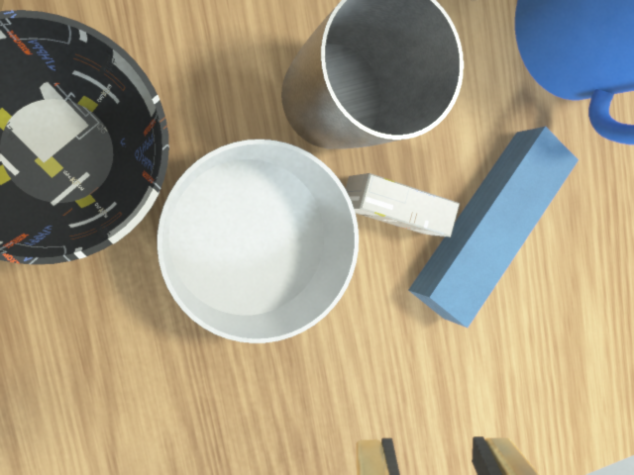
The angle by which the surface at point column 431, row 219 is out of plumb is 90 deg.
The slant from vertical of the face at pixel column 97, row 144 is 90 deg.
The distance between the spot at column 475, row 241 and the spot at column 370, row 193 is 7 cm.
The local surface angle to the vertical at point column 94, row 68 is 26 deg.
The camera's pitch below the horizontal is 72 deg.
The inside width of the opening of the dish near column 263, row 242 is 8 cm.
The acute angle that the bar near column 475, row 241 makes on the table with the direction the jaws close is 51 deg.
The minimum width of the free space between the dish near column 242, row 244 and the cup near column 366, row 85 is 1 cm.
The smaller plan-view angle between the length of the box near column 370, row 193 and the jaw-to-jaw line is 18 deg.
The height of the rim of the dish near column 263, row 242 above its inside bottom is 3 cm.
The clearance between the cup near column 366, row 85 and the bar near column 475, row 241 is 7 cm.
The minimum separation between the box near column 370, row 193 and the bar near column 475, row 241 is 1 cm.
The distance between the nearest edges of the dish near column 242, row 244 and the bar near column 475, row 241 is 5 cm.
